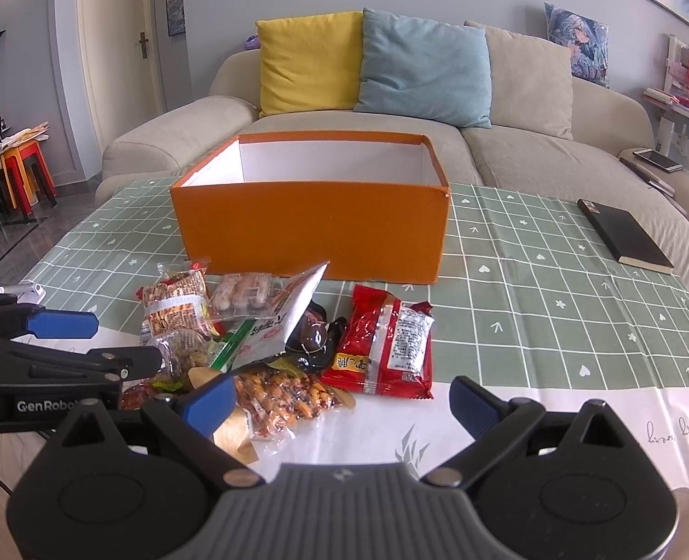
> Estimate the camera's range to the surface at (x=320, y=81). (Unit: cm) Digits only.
104.9
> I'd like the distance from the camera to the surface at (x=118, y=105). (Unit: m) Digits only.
1.934
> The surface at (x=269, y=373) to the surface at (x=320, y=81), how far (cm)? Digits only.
109.8
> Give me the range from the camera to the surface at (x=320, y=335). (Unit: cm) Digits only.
28.8
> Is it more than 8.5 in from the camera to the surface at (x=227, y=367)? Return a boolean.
True
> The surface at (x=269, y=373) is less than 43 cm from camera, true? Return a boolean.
True
